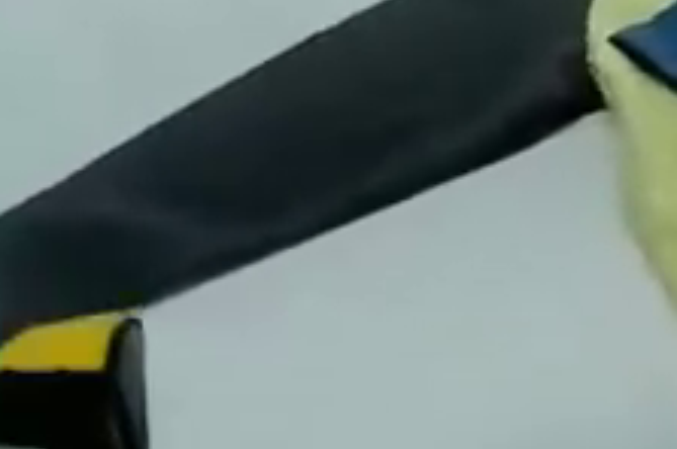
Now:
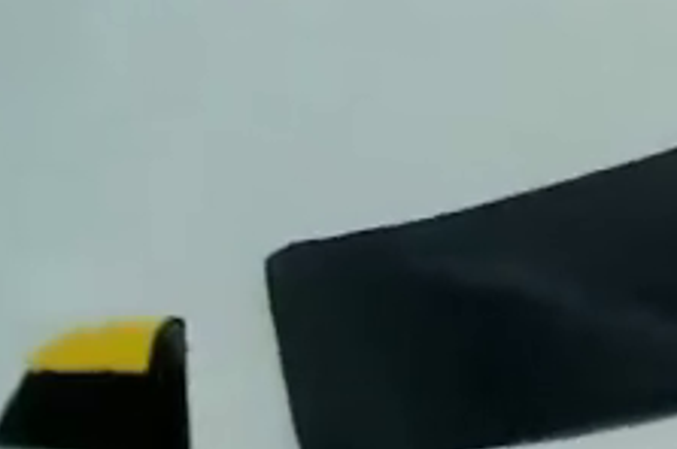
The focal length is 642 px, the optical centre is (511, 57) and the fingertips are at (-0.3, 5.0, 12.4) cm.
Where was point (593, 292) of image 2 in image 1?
[158, 207]
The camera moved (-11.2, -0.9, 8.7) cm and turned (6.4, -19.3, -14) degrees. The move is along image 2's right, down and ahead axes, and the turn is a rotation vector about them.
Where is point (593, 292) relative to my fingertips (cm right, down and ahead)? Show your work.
In image 1: (158, 207)
Lens distortion: too large to triangulate
Estimated depth ≈ 19.9 cm
Right of the camera ≈ 2.7 cm
Down from the camera ≈ 7.7 cm
From the fingertips = (right, down, depth) - fingertips = (2.7, 7.7, 19.9) - (-0.3, 5.0, 12.4) = (3.0, 2.7, 7.5) cm
Between the fingers? no
